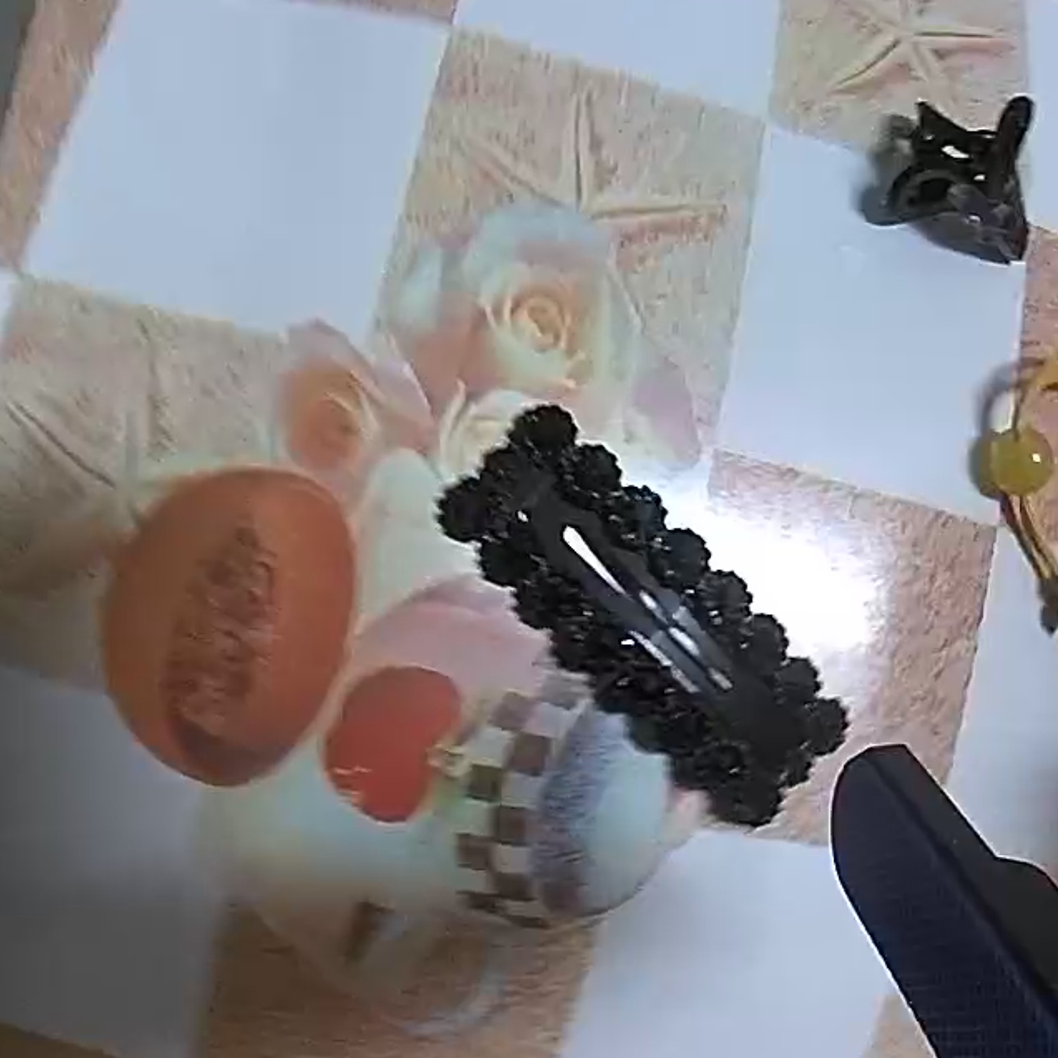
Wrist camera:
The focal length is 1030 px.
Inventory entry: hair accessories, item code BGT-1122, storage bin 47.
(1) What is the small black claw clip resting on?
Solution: It is resting mostly on a pale square of the printed surface.
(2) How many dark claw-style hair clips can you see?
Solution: Just one
(3) From where this photo was taken, how far away is the black beaded snap clip at (636, 610)?
Solution: Approximately 165 millimetres.
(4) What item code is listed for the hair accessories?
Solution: BGT-1122
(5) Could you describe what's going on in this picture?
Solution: A black snap hair clip with a bumpy, beaded-looking edge lies on a glossy surface printed with roses, starfish, egg-like shapes and pale squares. A small dark claw clip sits at the upper right, and part of a yellowish item with a round bead shows at the right edge. A dark gripper finger reaches in from the lower right.
